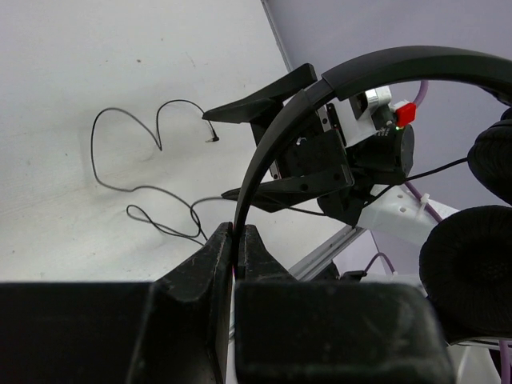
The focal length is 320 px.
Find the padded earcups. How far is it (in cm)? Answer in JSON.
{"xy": [472, 280], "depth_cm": 15.6}
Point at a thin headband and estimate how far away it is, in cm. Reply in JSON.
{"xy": [272, 144], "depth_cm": 10.9}
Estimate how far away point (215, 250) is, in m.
0.11
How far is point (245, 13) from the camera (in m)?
0.74
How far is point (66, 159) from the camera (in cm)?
45.3
